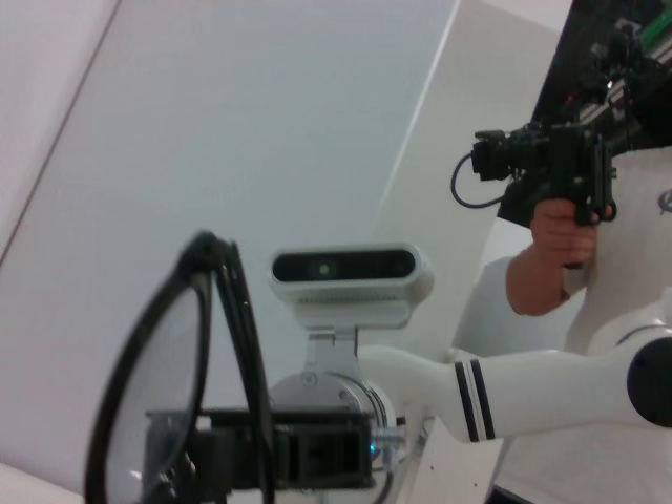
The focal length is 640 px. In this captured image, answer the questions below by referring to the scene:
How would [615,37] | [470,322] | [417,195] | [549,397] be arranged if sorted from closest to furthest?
[549,397], [615,37], [417,195], [470,322]

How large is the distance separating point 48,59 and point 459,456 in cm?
135.3

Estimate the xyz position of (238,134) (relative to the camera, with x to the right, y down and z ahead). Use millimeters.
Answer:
(-111, -149, 786)

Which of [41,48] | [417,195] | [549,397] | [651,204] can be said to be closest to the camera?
[549,397]

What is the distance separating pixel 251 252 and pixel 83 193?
0.21 m

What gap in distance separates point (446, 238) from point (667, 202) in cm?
93.6

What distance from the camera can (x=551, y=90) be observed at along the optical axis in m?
2.30

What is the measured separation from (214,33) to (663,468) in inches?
30.12

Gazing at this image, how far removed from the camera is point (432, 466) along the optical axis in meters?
1.65

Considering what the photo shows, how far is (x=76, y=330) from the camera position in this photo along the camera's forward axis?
0.75m

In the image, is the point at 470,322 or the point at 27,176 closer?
the point at 27,176

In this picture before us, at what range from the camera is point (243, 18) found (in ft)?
2.63

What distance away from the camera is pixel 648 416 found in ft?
1.38

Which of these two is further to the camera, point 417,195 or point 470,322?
point 470,322

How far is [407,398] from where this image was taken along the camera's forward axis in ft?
1.58

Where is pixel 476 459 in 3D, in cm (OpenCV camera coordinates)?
(37.5, 52.1, 164.6)

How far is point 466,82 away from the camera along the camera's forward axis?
6.285 feet

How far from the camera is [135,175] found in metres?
0.78

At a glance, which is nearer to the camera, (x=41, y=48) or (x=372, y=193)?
(x=41, y=48)

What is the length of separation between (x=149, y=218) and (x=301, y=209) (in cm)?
18.3

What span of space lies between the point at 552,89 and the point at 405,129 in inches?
67.63

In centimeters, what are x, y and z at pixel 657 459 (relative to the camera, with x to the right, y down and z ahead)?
(40.1, 24.9, 78.8)

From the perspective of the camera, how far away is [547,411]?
17.53 inches
